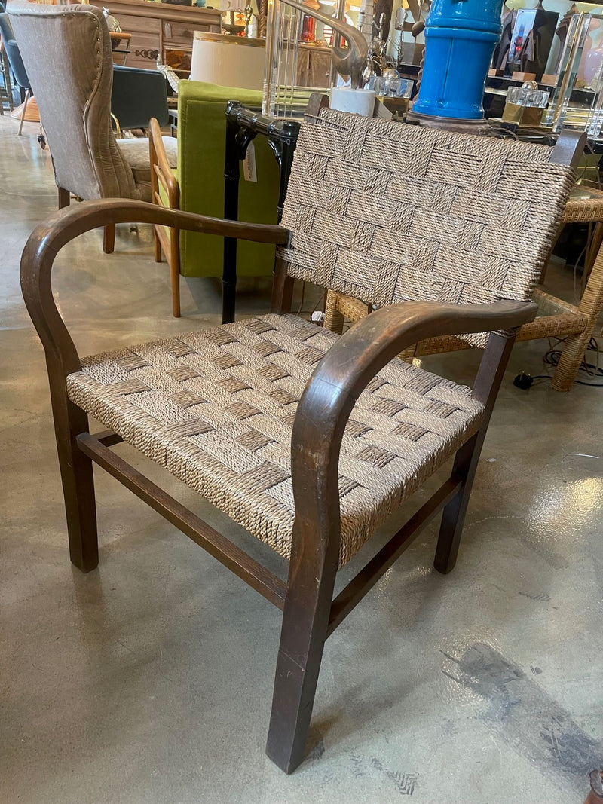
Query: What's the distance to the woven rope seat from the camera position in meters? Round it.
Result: 1.3
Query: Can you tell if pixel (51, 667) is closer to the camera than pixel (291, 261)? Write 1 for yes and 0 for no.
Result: 1
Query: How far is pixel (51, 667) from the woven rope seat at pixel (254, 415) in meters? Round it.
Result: 0.5
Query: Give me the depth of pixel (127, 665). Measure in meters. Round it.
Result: 1.3
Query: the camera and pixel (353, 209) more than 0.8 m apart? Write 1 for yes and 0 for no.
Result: 1
